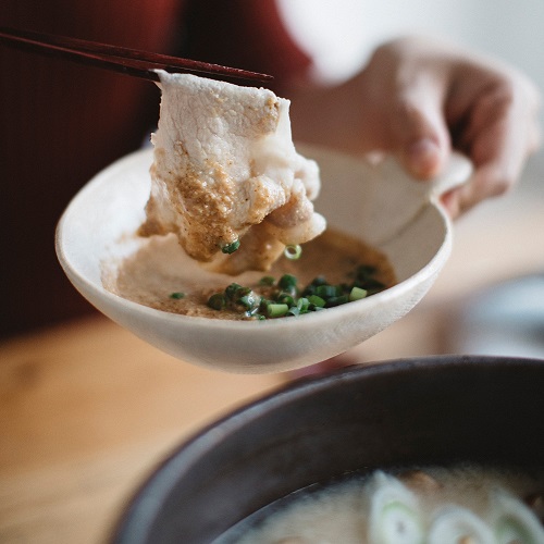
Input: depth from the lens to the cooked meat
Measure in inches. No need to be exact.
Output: roughly 13in
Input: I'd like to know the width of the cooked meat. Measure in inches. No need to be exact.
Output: roughly 2in
